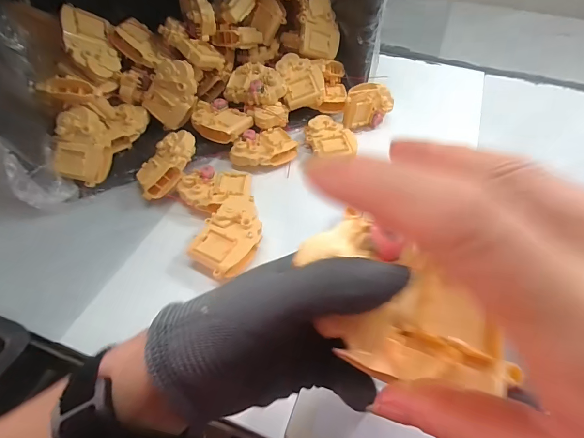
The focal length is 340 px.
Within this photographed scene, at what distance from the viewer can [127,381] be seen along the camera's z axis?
6.48 inches

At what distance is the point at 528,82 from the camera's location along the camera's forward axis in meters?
0.728

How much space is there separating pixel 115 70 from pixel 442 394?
1.916 ft

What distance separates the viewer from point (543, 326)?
6.8 centimetres

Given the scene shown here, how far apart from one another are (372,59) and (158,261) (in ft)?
1.562

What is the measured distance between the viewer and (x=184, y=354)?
5.95 inches

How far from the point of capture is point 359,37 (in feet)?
1.841

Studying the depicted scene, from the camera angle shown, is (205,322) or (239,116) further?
(239,116)

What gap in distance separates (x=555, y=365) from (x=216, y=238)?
376 mm

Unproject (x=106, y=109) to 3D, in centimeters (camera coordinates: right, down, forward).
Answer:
(-26.1, -15.5, 50.0)

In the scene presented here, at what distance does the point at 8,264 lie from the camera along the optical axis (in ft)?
1.487

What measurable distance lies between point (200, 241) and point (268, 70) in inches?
12.35

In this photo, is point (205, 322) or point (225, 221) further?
point (225, 221)

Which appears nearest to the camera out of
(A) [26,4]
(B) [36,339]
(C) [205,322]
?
(C) [205,322]

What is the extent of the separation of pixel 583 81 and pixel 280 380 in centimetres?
89.7

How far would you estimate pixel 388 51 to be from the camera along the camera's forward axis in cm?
79.0

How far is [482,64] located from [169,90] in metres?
0.664

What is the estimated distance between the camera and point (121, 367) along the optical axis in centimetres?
16.8

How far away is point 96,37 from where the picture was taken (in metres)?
0.504

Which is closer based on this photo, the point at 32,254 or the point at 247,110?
the point at 32,254

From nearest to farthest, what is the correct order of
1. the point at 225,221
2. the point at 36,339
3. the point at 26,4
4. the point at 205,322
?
the point at 205,322 → the point at 36,339 → the point at 225,221 → the point at 26,4

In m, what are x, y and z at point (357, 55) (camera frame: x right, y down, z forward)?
(0.111, -0.276, 0.584)

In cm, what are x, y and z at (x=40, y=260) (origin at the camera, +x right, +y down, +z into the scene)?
(-31.6, 5.3, 44.7)
